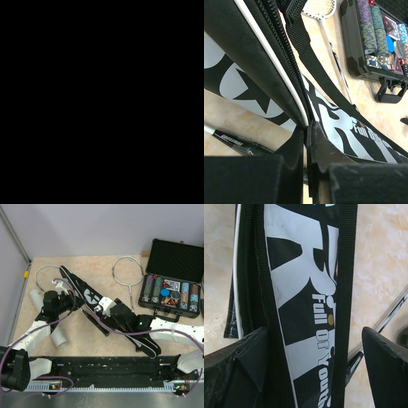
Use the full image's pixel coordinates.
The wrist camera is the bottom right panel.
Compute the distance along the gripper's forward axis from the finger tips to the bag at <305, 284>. Approx. 48 mm
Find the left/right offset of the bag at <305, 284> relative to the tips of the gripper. 9 mm left
